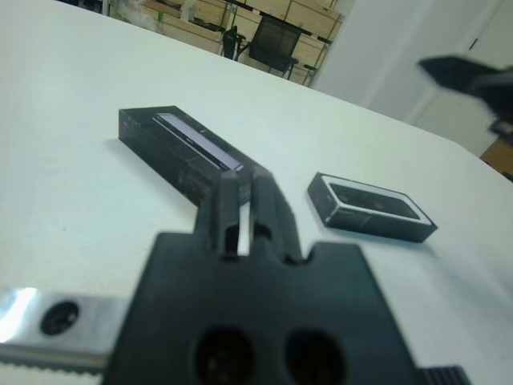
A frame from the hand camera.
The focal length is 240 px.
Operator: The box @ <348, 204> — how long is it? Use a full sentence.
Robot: Physically, the box @ <348, 204> is about 11.8 cm in length.
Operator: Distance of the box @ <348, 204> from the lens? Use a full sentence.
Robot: The z-distance from the camera to the box @ <348, 204> is 20.0 cm.
